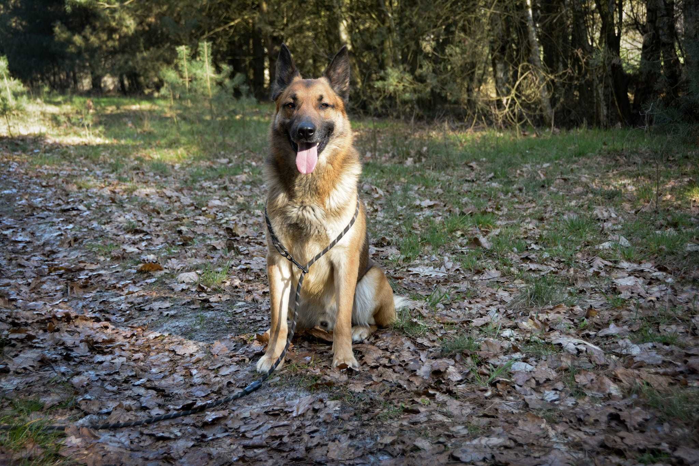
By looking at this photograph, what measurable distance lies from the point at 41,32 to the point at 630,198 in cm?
3127

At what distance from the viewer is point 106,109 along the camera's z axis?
20.0 metres

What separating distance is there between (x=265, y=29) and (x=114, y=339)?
17172 mm

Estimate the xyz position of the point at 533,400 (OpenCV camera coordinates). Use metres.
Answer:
(1.11, 1.01, 2.88)

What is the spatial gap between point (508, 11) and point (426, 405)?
1181 centimetres

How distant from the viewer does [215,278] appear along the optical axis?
5254 millimetres

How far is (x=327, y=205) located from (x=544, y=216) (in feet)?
13.7

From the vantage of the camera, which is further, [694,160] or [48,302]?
[694,160]

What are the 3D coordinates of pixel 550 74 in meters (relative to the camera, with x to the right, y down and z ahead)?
(5.23, -4.14, 12.48)

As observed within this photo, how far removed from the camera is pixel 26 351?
3795mm

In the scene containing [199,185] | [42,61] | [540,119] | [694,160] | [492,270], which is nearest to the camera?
[492,270]

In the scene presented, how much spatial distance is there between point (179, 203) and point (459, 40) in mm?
8777

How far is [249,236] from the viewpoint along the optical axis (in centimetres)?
674

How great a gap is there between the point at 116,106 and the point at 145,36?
11.6 ft

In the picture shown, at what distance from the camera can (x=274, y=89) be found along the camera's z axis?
409 cm

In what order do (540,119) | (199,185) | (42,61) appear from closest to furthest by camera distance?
(199,185), (540,119), (42,61)

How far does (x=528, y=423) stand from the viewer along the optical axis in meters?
2.64

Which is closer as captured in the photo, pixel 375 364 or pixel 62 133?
pixel 375 364

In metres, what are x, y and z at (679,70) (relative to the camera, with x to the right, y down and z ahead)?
(6.58, -3.24, 9.54)

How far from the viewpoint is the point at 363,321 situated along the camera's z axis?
13.4 ft

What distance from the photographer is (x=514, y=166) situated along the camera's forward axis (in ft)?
31.1

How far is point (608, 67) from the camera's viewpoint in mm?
11125

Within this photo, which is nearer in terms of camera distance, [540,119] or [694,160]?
[694,160]
